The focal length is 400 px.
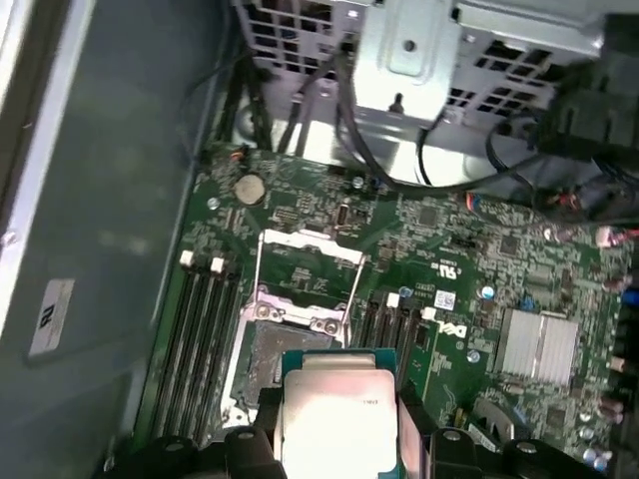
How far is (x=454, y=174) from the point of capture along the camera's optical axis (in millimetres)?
287

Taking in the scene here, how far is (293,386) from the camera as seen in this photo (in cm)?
14.9

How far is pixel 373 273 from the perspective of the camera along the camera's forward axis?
0.269 meters

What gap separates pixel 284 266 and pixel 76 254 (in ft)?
0.436

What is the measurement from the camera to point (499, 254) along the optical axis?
0.269 meters

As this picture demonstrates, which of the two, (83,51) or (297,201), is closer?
(83,51)

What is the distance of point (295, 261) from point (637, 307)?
0.233 meters

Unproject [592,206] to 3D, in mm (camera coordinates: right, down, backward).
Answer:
(188, -26, -268)

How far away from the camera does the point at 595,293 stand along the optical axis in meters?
0.266

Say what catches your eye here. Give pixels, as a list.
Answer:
- cpu cover (313, 240)

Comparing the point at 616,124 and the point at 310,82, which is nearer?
the point at 616,124

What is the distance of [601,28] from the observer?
0.643 feet

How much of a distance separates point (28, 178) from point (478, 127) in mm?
276

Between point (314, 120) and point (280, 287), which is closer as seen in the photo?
point (280, 287)

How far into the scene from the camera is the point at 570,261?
0.880 feet

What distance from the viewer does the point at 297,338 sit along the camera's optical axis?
262mm

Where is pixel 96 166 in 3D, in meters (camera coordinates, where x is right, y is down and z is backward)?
(-0.089, -0.031, -0.158)

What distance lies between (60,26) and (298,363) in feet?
0.463
